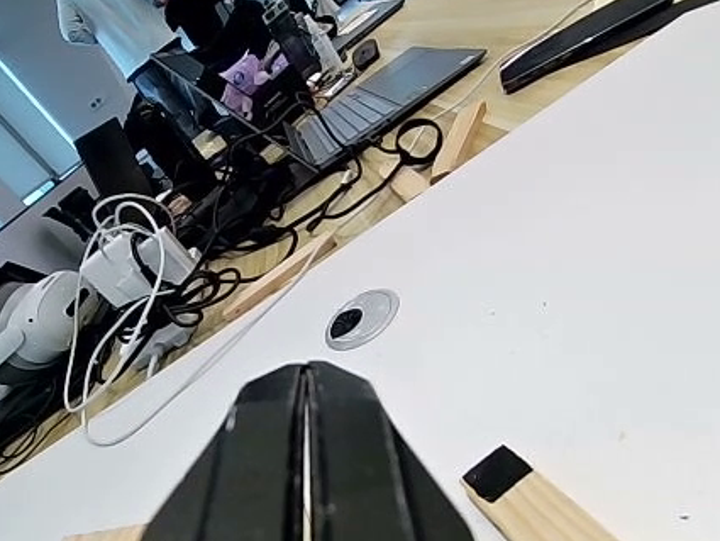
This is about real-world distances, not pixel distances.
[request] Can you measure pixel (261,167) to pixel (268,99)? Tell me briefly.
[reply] The Euclidean distance from pixel (261,167) to pixel (268,99) measures 37.6cm.
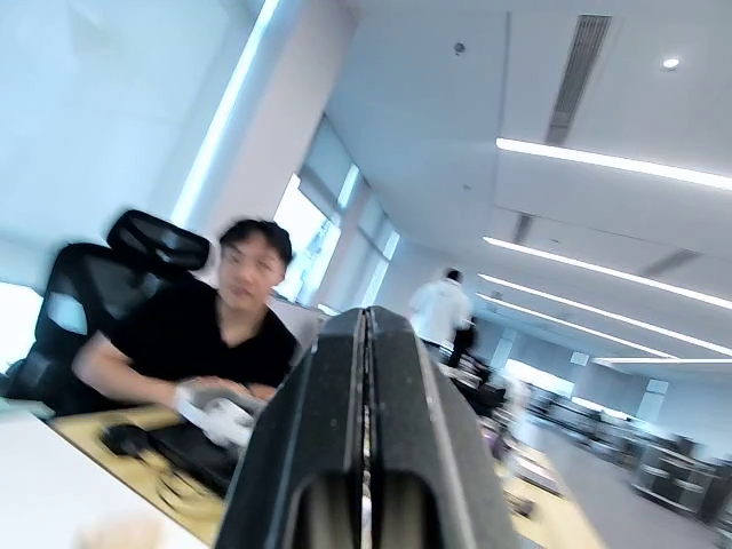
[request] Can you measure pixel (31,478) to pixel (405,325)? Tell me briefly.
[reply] The Euclidean distance from pixel (31,478) to pixel (405,325) measures 65.2cm.
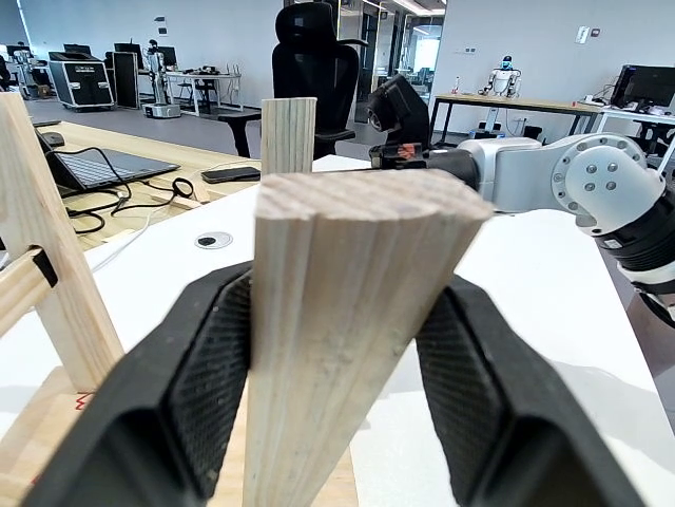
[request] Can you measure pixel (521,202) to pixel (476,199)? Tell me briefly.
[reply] The Euclidean distance from pixel (521,202) to pixel (476,199) measures 21.7cm.
